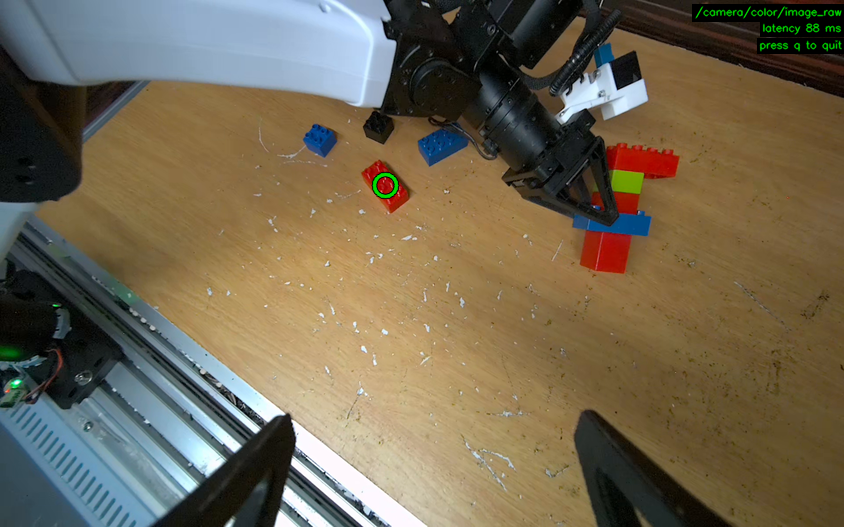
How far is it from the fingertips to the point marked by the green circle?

0.328 metres.

